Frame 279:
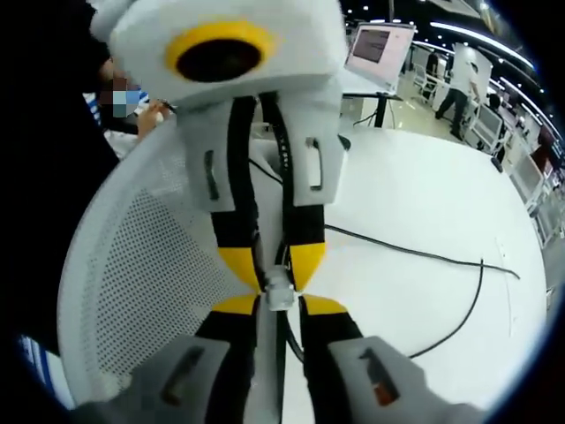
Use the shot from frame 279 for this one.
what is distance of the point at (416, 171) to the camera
15.2in
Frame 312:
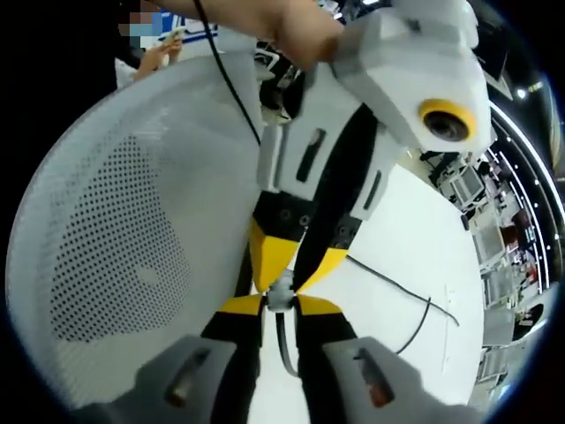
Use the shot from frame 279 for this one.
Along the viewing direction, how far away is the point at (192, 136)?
3.1in
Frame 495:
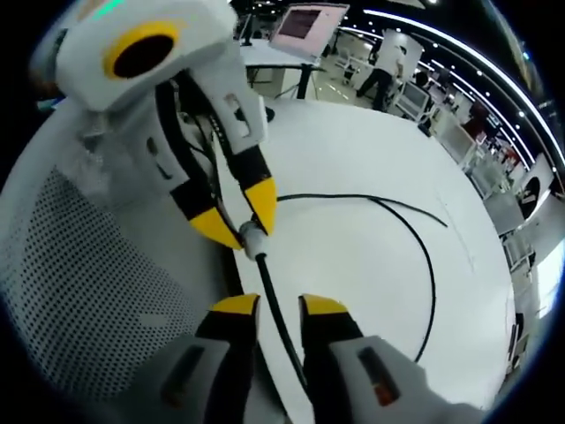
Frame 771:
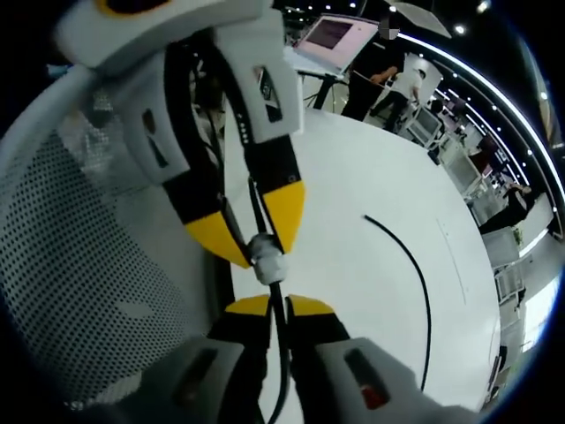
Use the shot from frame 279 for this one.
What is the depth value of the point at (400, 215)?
12.4in
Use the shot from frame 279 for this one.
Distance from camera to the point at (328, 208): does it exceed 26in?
Nope
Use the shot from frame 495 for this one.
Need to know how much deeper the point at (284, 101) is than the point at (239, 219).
10.0in
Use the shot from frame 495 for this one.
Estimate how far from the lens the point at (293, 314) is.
8.1in
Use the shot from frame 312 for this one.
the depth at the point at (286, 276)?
4.5in
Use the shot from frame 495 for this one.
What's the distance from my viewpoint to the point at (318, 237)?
10.7in
